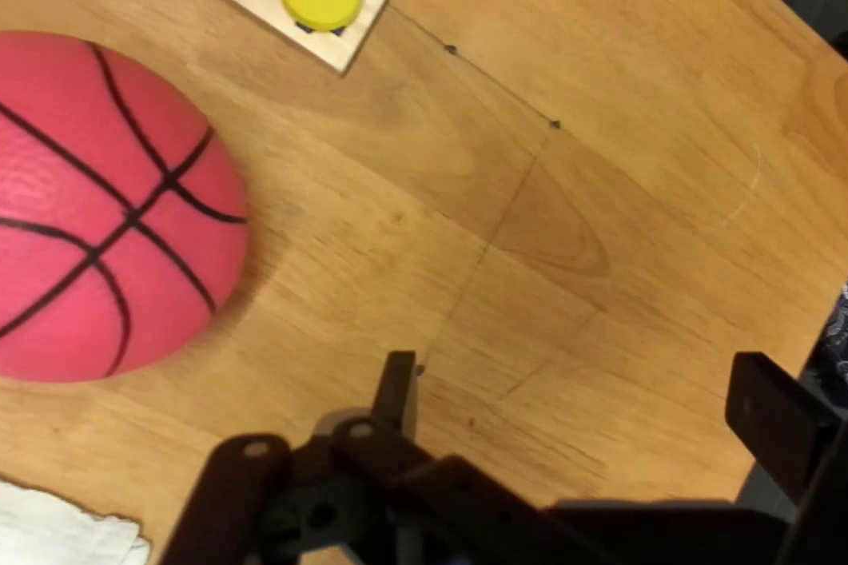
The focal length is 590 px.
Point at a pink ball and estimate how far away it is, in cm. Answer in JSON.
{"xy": [97, 206], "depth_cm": 16.6}
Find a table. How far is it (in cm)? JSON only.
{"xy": [502, 296], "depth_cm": 32.4}
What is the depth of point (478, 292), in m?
0.320
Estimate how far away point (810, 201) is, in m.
0.376
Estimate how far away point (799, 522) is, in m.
0.083
